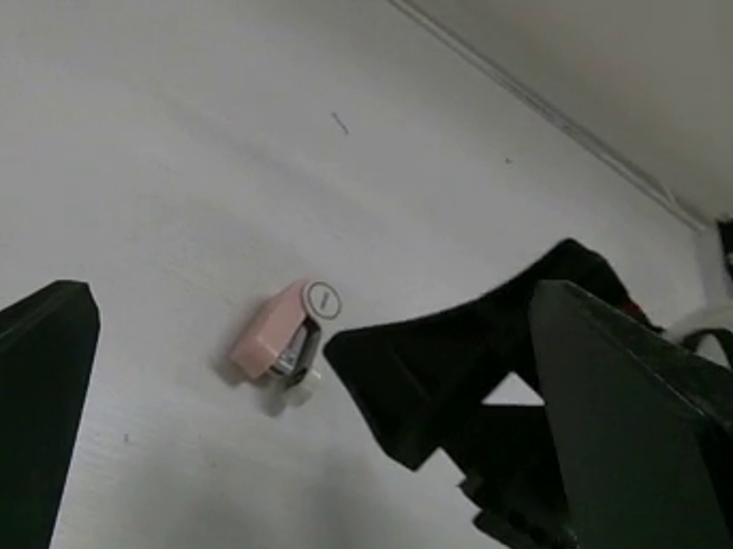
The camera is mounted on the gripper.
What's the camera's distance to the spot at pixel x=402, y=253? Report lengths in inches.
21.2 inches.
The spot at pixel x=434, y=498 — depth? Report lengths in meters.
0.467 meters.
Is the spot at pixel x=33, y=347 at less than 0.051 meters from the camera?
No.
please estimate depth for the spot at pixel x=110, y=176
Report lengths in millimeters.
411 millimeters.
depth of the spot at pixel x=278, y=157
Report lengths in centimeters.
49.8 centimeters.
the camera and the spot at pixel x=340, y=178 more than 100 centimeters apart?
No.
